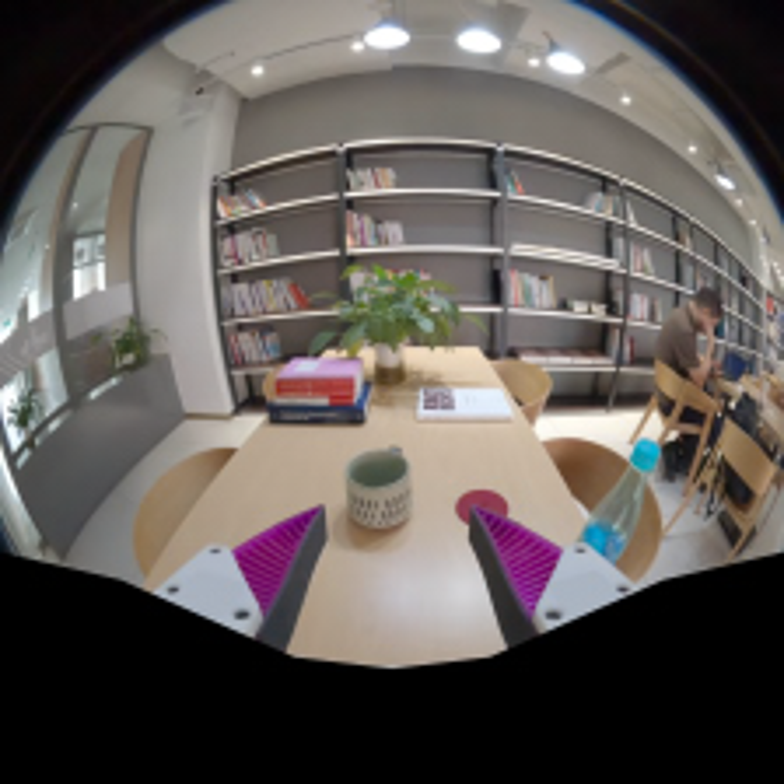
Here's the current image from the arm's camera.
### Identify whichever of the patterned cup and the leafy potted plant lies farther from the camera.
the leafy potted plant

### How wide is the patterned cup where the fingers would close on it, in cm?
8.6cm

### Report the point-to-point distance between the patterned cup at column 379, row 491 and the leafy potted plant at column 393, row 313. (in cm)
51.1cm

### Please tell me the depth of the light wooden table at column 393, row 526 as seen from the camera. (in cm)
43.1cm

